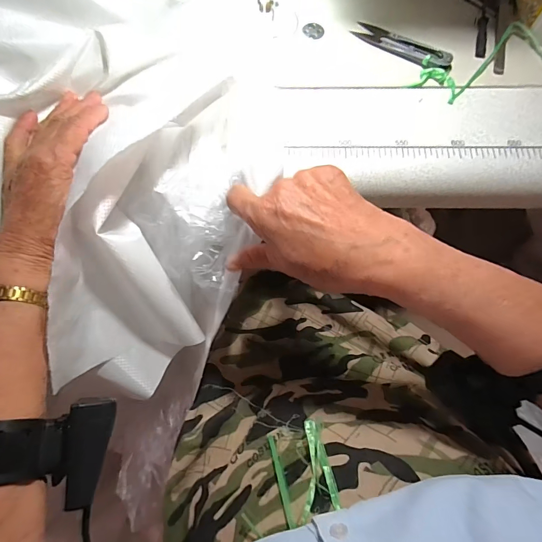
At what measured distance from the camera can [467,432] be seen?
32.5cm

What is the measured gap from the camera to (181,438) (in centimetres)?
38.1

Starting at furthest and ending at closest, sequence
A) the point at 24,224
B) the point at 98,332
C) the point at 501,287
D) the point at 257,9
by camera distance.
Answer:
the point at 257,9 > the point at 98,332 > the point at 24,224 > the point at 501,287

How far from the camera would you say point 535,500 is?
0.199 metres

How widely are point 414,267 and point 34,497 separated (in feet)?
0.898

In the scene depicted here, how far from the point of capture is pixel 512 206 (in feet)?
1.084

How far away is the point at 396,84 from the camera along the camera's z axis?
35.0cm

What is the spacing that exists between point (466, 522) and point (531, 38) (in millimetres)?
416

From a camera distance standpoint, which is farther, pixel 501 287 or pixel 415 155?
pixel 415 155

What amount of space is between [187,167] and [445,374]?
0.885 ft

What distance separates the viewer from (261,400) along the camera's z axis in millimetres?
377

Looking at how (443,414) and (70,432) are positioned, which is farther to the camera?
(443,414)

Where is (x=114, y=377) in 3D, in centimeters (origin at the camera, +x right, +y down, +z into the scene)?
(-13.7, 9.3, 32.1)

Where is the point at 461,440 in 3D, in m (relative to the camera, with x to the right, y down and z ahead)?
(0.167, 0.149, 0.321)

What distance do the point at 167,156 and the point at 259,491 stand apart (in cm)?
28.6

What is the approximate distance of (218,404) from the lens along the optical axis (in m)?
0.406

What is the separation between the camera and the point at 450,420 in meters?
0.336

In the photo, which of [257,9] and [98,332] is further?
[257,9]

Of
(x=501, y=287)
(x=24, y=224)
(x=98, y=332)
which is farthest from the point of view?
(x=98, y=332)

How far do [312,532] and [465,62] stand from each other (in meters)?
0.410

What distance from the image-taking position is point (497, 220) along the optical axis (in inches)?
31.09

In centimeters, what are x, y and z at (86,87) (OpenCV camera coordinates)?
(-16.8, -16.6, 33.3)

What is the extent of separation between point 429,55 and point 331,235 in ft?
0.771
